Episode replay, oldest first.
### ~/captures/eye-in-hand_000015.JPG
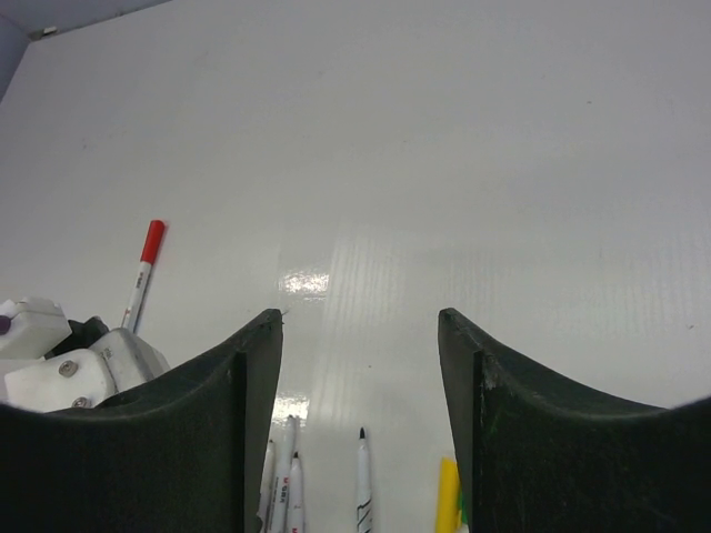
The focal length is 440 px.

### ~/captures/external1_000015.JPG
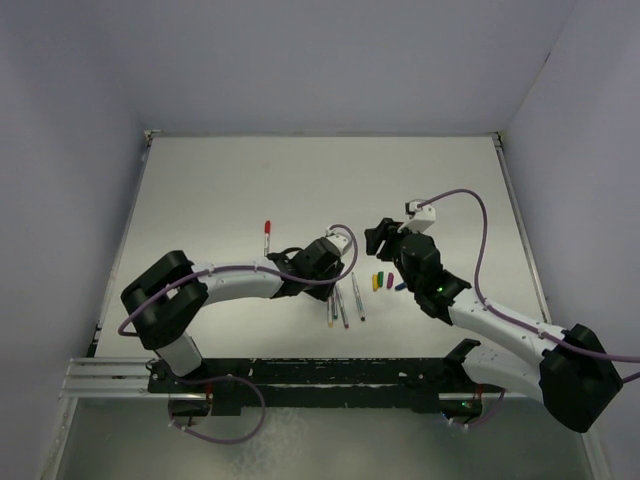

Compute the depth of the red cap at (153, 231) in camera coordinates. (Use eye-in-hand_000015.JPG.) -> roughly 40.2 cm
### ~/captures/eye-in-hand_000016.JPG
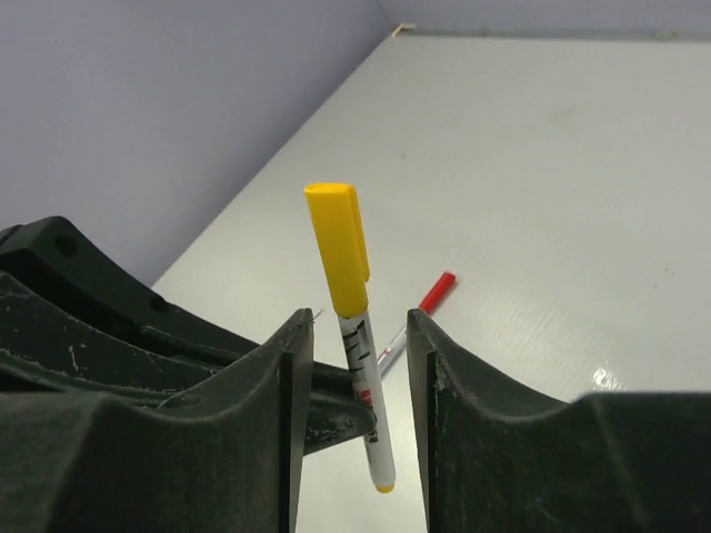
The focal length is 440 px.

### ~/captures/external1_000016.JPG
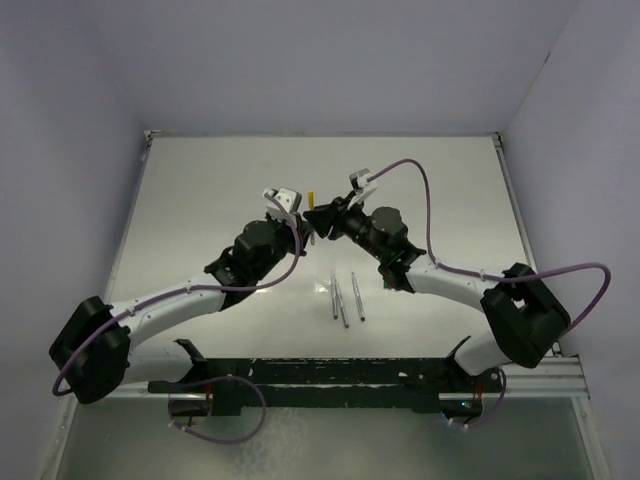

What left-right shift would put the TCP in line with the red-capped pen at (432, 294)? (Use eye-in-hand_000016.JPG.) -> 6.2 cm to the right
